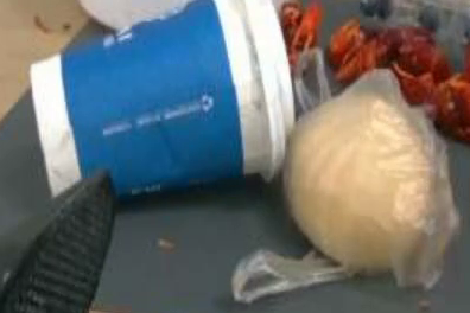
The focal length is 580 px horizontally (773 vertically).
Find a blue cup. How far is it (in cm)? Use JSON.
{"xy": [160, 93], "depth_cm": 28.6}
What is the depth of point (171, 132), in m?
0.288
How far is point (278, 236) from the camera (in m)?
0.305
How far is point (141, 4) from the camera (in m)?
0.443
